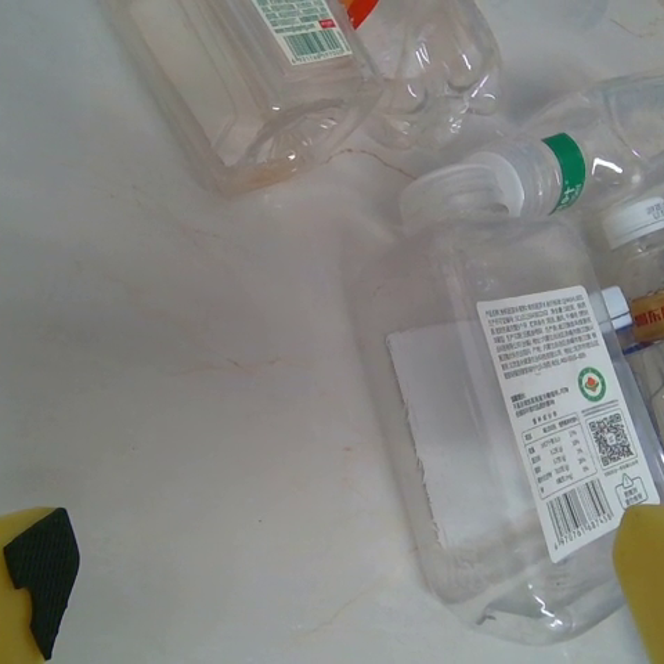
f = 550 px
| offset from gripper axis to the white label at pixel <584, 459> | 83 millimeters to the right, then 48 millimeters down |
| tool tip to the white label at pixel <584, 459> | 125 millimeters |
